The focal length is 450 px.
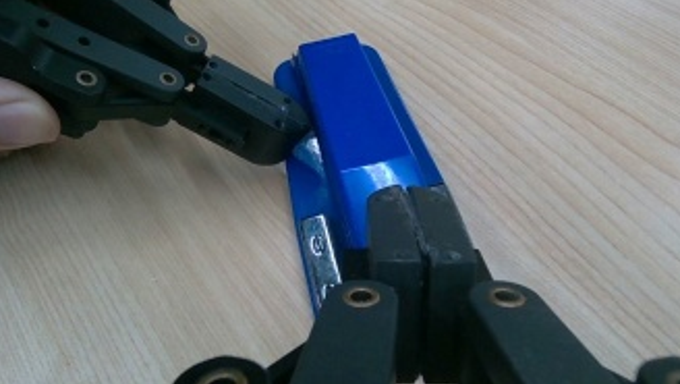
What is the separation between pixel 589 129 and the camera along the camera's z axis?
182mm

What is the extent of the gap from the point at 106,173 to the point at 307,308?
10.7 cm

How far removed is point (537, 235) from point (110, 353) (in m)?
0.153

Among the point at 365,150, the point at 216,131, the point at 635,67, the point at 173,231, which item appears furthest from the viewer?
the point at 635,67

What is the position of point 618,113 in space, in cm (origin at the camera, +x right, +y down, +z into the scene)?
(11.9, -3.4, 18.5)

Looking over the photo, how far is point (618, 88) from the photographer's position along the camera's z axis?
0.193 metres

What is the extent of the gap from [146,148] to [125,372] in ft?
0.308

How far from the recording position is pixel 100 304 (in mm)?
162

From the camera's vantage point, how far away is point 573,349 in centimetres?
5.8

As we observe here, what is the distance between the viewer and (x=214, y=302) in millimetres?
158

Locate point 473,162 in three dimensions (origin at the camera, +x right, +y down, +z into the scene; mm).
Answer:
(54, -12, 179)

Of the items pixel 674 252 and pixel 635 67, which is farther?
pixel 635 67

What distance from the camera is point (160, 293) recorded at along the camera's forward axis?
16.2 cm

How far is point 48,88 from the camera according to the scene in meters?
0.126

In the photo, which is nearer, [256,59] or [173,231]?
[173,231]

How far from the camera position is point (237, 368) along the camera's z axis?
61 mm

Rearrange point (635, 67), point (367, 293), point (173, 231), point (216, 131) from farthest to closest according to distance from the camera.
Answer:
1. point (635, 67)
2. point (173, 231)
3. point (216, 131)
4. point (367, 293)

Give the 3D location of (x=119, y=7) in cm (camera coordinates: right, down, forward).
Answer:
(-6.8, -5.7, 14.5)

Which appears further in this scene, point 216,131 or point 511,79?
point 511,79

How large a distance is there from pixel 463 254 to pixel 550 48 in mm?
172

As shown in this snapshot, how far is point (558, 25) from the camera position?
0.713 ft

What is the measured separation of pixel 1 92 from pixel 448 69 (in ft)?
0.546

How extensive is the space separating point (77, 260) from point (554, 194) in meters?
0.182
